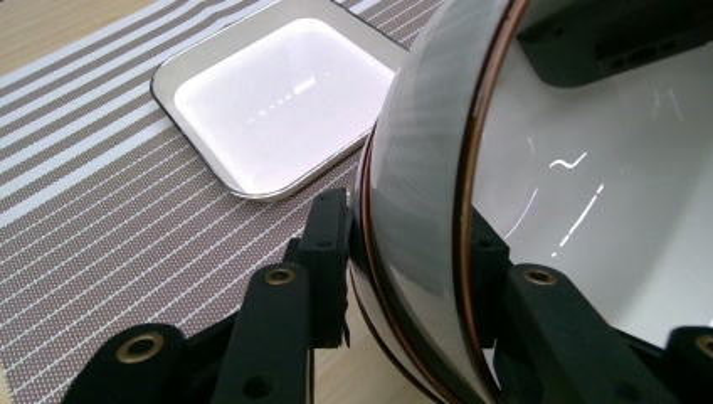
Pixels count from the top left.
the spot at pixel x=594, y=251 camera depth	0.15 m.
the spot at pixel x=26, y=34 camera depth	0.32 m.
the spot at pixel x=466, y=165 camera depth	0.06 m.
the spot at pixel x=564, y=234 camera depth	0.15 m.
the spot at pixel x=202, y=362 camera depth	0.06 m.
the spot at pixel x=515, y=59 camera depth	0.11 m.
